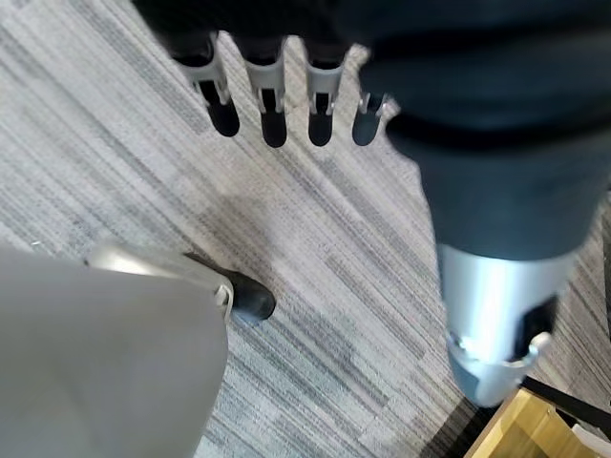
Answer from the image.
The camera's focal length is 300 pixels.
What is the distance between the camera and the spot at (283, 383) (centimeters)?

55 centimeters

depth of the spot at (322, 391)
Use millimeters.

568 millimeters

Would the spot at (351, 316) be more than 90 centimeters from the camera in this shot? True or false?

false

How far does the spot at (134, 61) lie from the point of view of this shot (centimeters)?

49 centimeters

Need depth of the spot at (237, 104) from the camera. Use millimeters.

522 millimeters

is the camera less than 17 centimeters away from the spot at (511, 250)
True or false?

true

